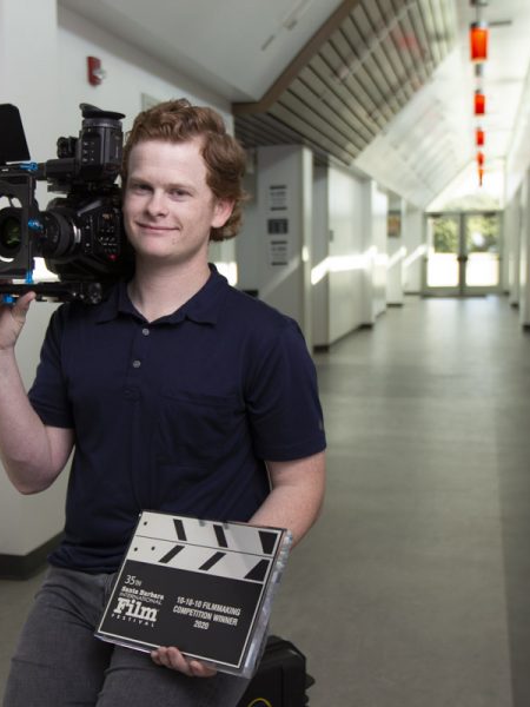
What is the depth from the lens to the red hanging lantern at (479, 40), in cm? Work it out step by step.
Opposite edges: (479, 23), (479, 62)
Physical size across the line of sight ≈ 38.4 cm
Size in the image = 62 − 23 = 39 px
Focal length ≈ 950 px
Distance = focal length × physical size ÷ size in the image = 950 × 38.4 ÷ 39 = 935.4 cm
